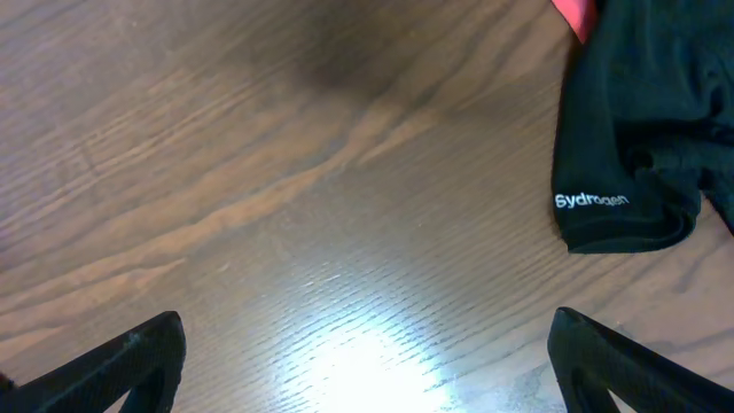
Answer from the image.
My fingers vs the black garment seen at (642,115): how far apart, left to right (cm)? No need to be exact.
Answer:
For the black garment seen at (642,115): 18 cm to the right.
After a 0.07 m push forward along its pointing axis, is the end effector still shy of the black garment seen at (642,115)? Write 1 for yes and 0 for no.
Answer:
1
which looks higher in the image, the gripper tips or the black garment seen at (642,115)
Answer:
The black garment seen at (642,115) is higher in the image.
